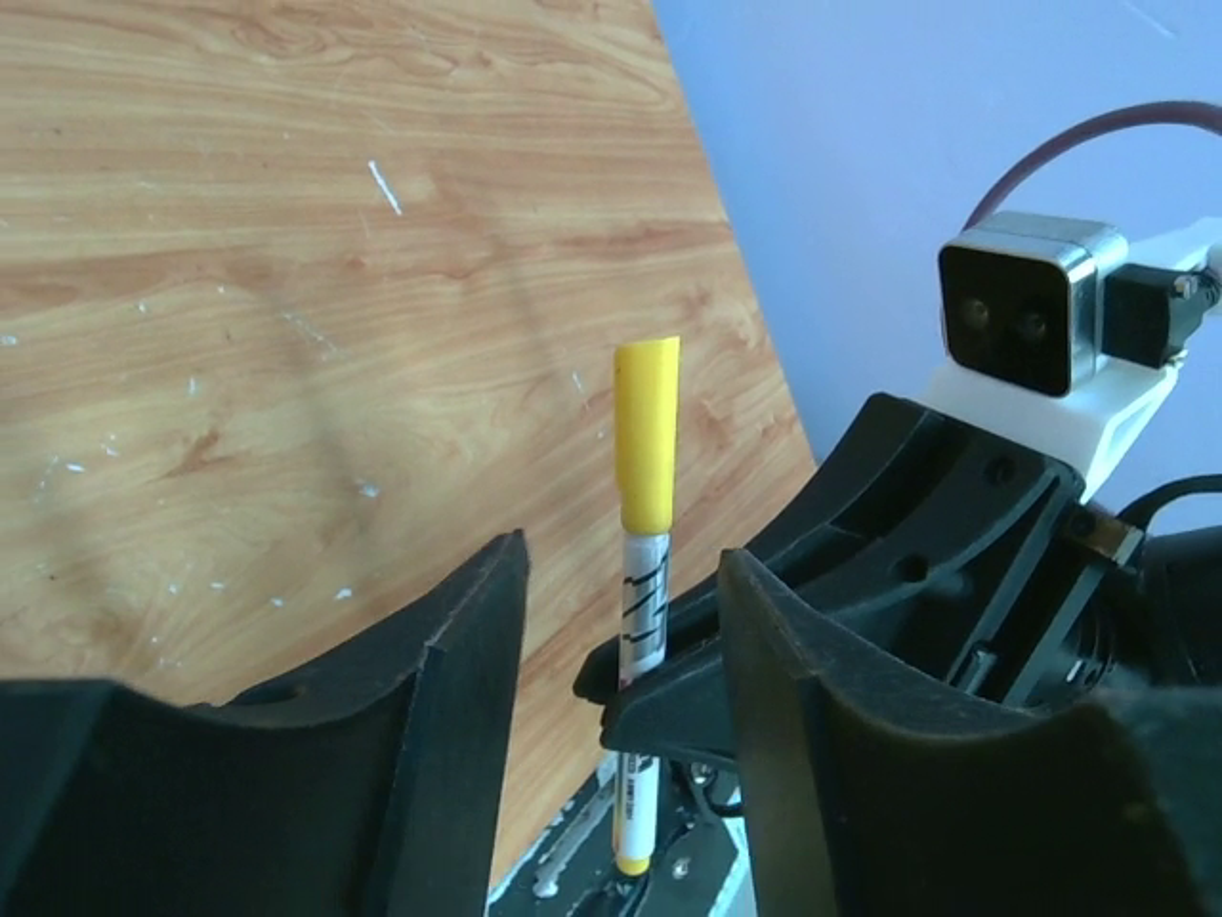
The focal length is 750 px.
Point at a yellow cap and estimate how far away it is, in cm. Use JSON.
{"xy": [646, 363], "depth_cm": 14.1}
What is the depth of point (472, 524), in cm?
33.9
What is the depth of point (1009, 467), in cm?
18.2
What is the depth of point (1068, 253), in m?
0.181
